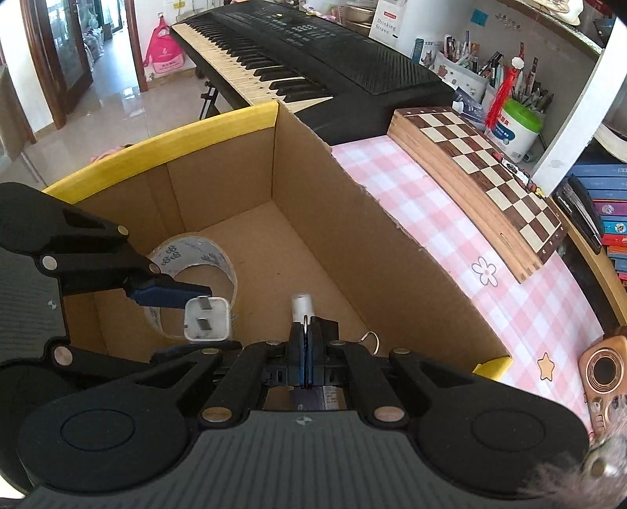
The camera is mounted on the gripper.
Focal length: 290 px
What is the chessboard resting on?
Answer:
A pink and white checkered tablecloth
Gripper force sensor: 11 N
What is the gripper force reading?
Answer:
The gripper force reading is 11 N.
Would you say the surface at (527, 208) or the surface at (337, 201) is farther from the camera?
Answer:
the surface at (527, 208)
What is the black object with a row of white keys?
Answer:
An electronic keyboard
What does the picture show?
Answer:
A black gripper reaches into an open cardboard box on a table, with a chessboard and an electronic keyboard nearby.
